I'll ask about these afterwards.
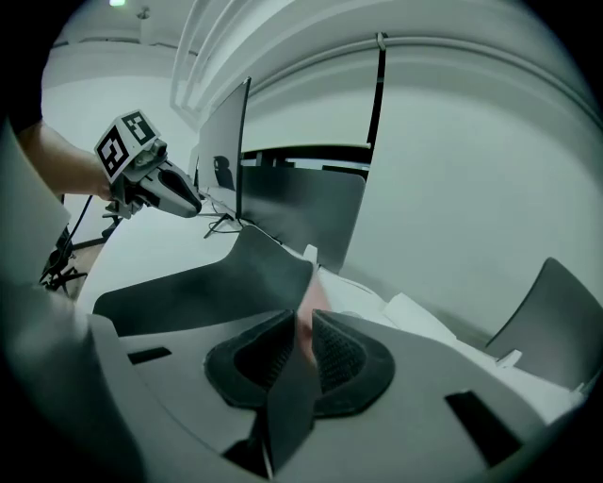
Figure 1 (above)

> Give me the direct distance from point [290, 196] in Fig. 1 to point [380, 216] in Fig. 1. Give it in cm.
35 centimetres
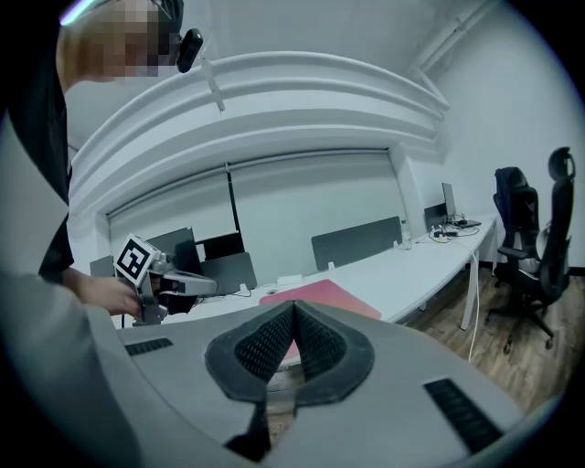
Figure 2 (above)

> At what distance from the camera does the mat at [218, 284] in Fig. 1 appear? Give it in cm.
27 centimetres
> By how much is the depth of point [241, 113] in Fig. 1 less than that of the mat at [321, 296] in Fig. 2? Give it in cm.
33 centimetres
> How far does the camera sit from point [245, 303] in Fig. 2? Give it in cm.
66 centimetres
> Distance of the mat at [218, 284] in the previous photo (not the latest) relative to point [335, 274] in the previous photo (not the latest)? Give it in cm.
29 centimetres
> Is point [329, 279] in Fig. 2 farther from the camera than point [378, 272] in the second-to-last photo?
Yes
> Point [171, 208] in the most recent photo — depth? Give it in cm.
104 centimetres
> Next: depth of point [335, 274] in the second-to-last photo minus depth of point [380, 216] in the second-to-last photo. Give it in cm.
-14 centimetres
